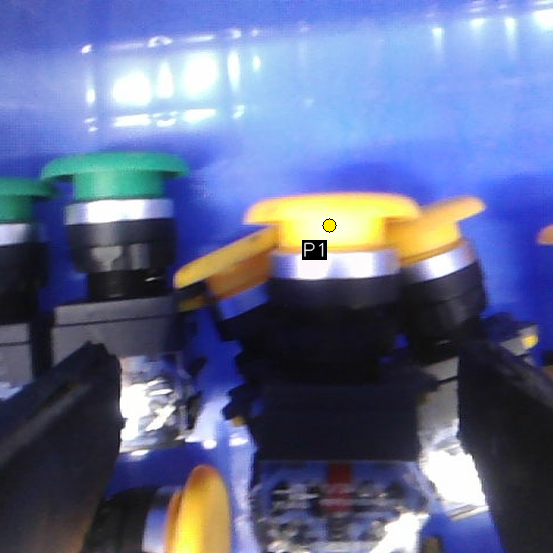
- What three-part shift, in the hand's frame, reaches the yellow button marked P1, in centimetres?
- To get to the yellow button marked P1: 1.0 cm to the right, 3.6 cm up and 1.3 cm forward.
